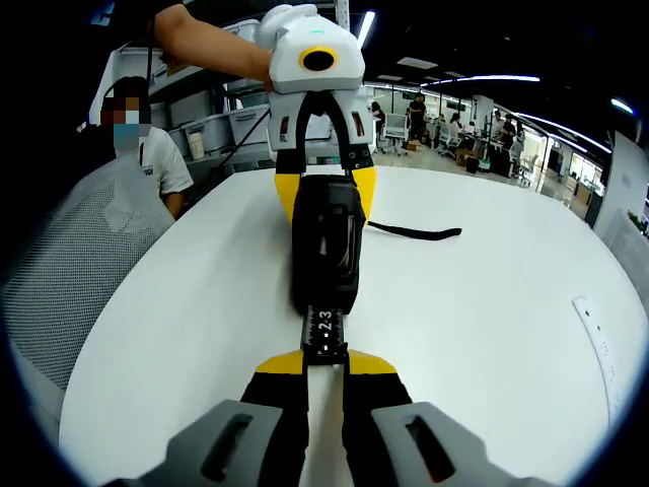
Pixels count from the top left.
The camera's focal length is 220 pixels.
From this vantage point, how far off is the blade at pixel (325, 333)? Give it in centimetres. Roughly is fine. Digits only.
13
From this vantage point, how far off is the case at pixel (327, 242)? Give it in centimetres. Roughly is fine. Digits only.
13
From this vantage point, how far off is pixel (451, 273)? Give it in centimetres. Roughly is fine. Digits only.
19
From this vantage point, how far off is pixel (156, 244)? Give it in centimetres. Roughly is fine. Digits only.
25
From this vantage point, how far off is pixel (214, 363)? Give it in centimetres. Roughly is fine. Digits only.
12
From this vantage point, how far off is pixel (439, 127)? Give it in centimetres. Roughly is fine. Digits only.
399
